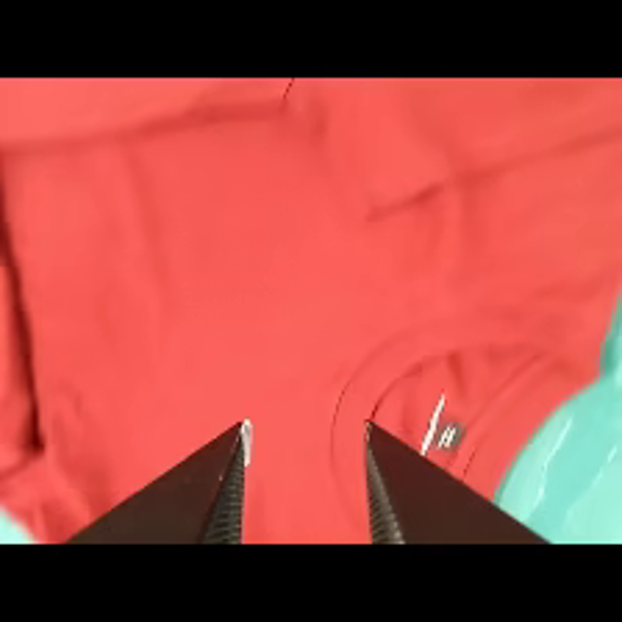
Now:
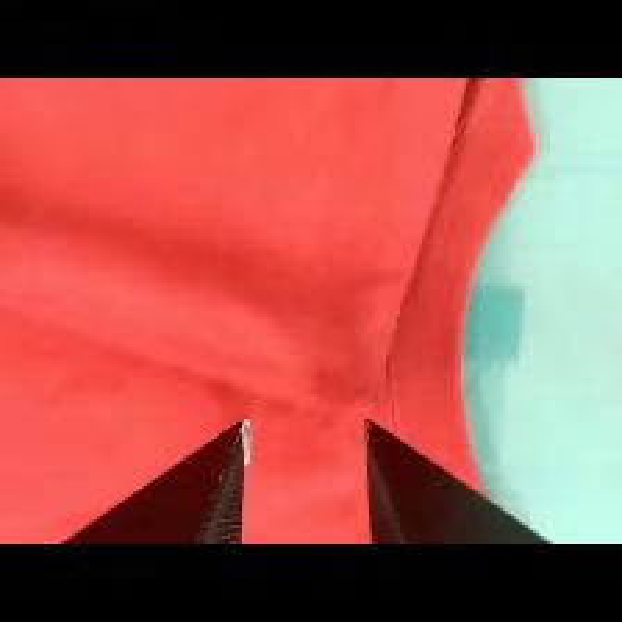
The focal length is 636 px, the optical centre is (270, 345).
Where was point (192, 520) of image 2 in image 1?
on the gripper
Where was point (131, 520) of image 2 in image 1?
on the gripper
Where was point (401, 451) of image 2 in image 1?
on the gripper
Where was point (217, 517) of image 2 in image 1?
on the gripper
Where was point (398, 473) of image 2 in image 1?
on the gripper
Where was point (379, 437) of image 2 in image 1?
on the gripper
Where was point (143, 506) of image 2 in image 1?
on the gripper
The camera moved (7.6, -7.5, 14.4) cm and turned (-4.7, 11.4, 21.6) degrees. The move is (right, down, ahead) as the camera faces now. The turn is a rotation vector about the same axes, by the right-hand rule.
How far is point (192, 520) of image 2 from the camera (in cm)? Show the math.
Match in image 1: it moves with the camera, so can't triangulate
Estimated depth ≈ 11.5 cm
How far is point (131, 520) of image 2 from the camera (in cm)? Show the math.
Match in image 1: it moves with the camera, so can't triangulate
Estimated depth ≈ 11.1 cm
